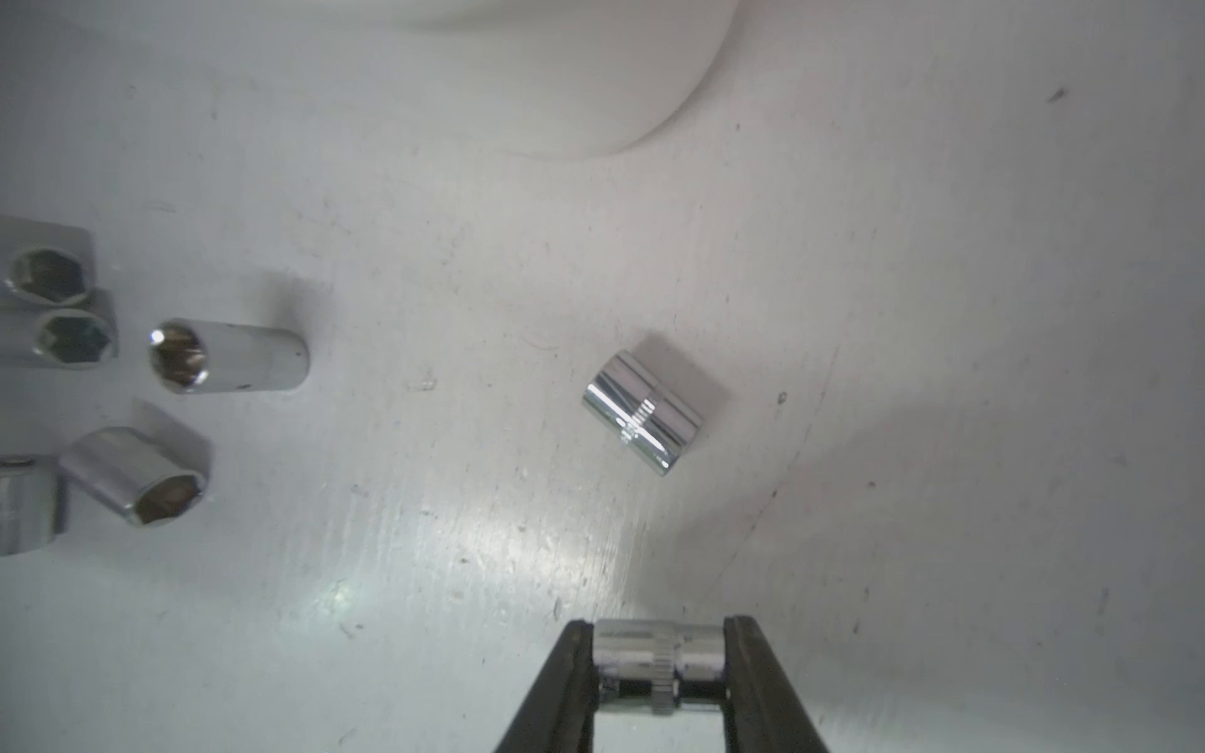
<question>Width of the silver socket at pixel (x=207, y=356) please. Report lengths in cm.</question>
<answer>1.6</answer>
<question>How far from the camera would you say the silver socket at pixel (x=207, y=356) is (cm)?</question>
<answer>10.1</answer>
